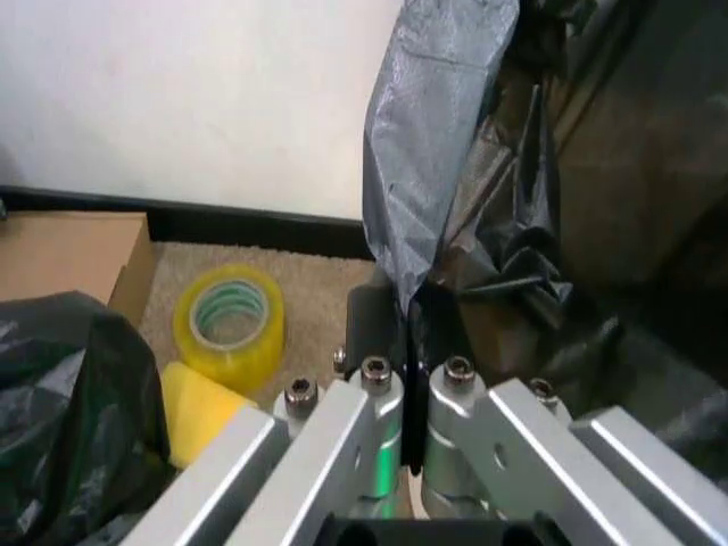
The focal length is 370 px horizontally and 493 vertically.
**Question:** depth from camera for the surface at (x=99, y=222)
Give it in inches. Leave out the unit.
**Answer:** 18.2

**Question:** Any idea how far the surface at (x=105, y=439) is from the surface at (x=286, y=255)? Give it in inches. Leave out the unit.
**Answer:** 11.9

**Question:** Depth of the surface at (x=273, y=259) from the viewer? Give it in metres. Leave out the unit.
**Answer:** 0.538

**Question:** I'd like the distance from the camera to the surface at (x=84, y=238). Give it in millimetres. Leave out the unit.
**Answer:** 443

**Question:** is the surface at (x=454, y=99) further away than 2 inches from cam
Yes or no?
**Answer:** yes

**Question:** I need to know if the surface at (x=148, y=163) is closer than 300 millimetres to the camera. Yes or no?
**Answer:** no

